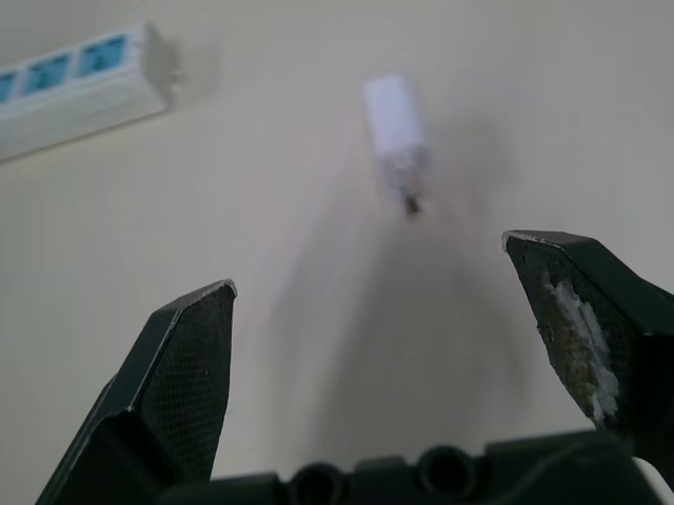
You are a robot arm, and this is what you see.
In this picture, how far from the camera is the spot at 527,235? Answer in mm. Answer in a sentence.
The camera is separated from the spot at 527,235 by 92 millimeters.

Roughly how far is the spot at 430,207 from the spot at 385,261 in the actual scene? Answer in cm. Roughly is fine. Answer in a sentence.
The direct distance between the spot at 430,207 and the spot at 385,261 works out to 3 centimeters.

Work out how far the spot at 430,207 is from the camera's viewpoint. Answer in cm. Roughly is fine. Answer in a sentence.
Relative to the camera, the spot at 430,207 sits at a depth of 17 centimeters.

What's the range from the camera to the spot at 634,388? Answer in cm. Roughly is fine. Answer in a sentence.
The distance from the camera to the spot at 634,388 is 6 centimeters.

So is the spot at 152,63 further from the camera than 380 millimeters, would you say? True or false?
False.

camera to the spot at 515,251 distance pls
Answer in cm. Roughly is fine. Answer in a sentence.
Along the camera's viewing axis, the spot at 515,251 is 10 centimeters out.

